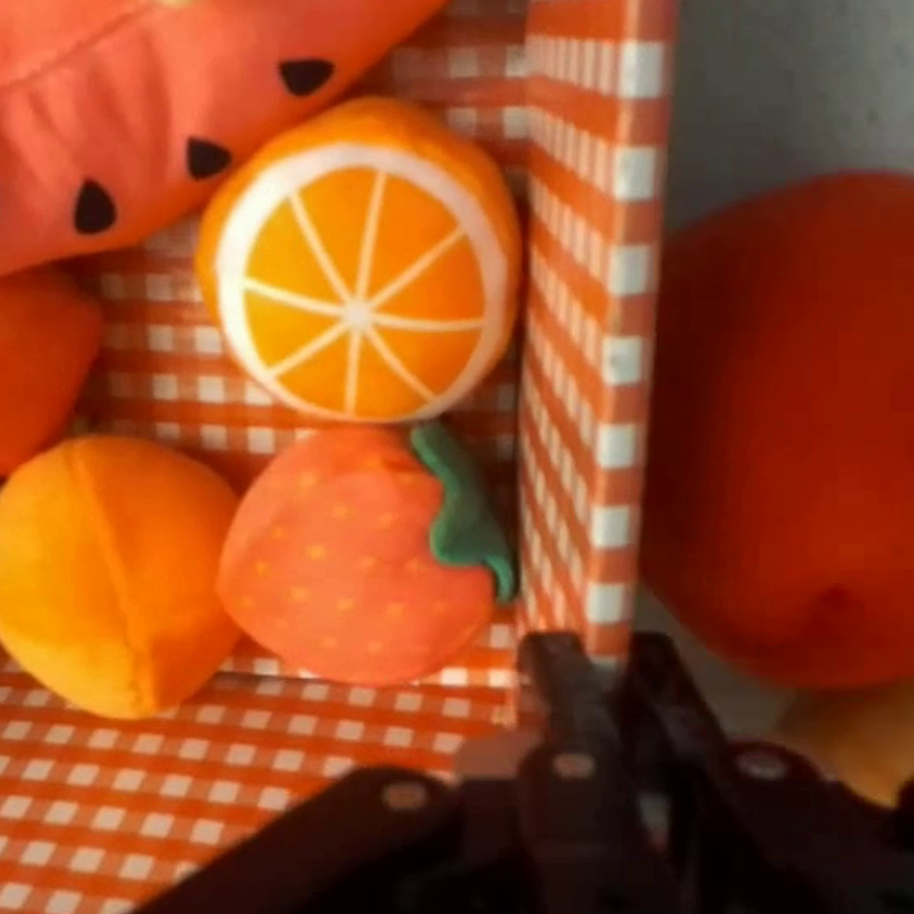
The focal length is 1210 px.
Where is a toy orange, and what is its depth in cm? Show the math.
Position in the image: (359, 257)
Opposite edges: (225, 341), (511, 198)
Apparent span = sqrt((511 - 225)^2 + (341 - 198)^2) = 320 px
Actual span: about 5.2 cm
Distance from the camera = focal length * actual span / apparent span = 1210 * 5.2 / 320 = 19.7 cm
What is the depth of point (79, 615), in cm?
22.4
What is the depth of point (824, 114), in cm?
21.5
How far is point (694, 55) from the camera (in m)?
0.216
